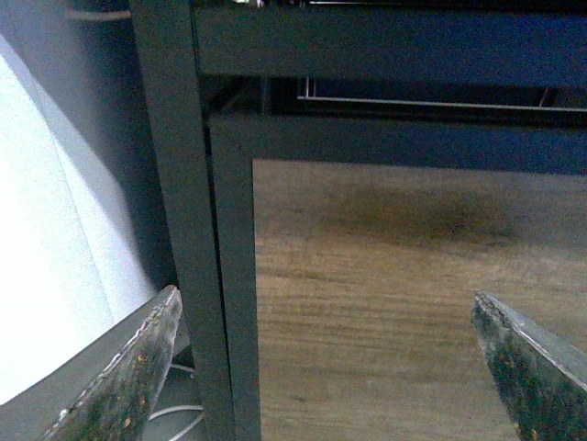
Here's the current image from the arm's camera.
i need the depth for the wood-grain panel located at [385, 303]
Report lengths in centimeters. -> Approximately 31.8 cm.
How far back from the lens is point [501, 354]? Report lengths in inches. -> Approximately 3.4 in.
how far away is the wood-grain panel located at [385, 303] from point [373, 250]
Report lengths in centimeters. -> Approximately 5.9 cm.
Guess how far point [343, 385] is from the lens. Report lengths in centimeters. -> Approximately 38.2 cm.
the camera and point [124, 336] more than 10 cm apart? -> No.
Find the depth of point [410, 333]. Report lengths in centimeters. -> Approximately 33.5 cm.
